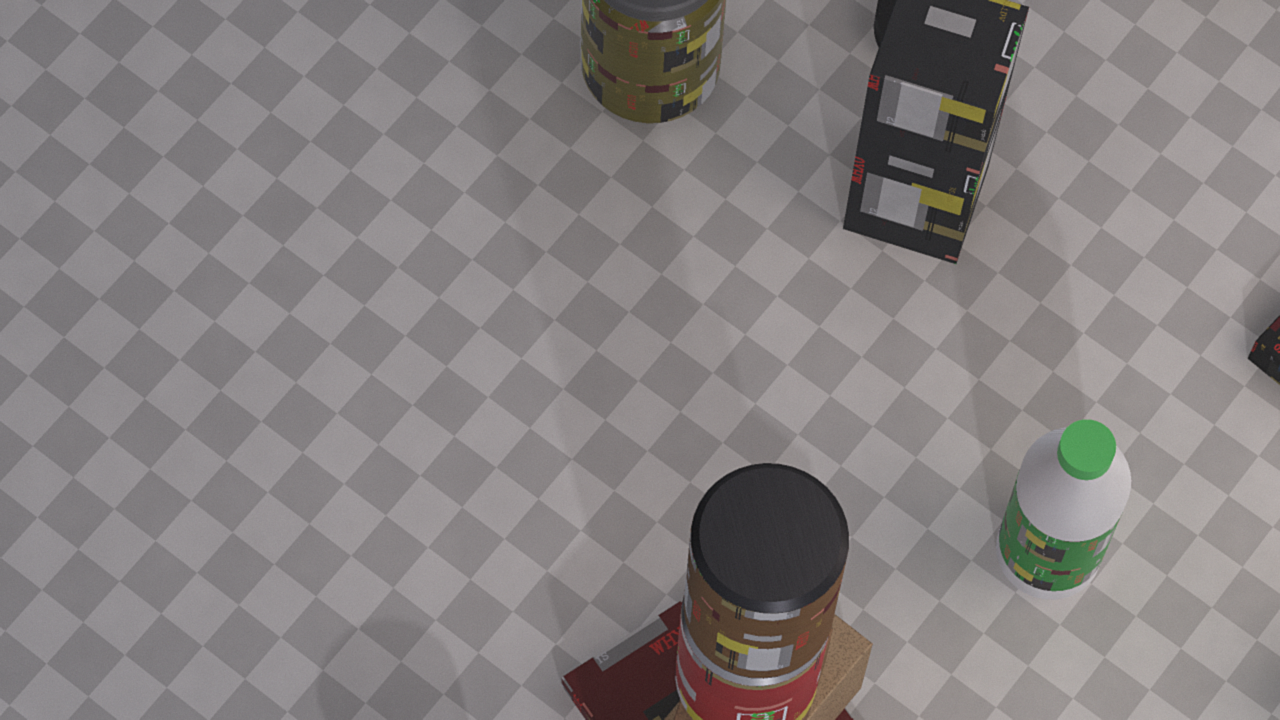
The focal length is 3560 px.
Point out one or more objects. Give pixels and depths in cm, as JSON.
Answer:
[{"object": "bottle", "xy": [1063, 510], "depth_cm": 192.3}]

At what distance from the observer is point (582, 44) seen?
83.47 inches

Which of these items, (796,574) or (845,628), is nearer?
(796,574)

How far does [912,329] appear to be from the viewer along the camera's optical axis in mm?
2101

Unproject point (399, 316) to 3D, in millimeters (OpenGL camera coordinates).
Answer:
(-142, 26, -2098)

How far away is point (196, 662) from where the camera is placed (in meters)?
2.015

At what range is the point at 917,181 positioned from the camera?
6.674ft

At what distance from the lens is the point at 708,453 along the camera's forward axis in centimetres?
206.9

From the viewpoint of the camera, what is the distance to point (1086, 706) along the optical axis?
201.5 cm

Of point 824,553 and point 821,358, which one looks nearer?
point 824,553

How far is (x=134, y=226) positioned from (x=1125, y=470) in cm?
60.9

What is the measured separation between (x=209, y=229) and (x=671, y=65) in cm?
29.3

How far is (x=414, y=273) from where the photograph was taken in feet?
6.918

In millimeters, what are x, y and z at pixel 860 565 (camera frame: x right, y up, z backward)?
(127, -118, -2045)

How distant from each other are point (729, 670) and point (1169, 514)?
424mm

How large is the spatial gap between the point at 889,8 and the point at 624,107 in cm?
17.5

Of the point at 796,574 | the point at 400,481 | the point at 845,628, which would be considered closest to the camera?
the point at 796,574

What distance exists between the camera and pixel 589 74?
6.991 feet
